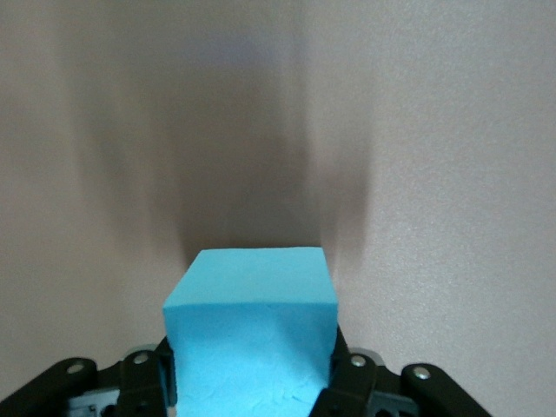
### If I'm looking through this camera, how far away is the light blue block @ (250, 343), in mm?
About 119 millimeters

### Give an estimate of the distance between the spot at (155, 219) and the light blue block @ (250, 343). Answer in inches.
About 3.7 inches

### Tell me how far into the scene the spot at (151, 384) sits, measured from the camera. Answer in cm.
About 9.4 centimeters

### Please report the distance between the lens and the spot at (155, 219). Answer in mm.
About 180 millimeters

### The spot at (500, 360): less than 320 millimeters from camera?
Yep

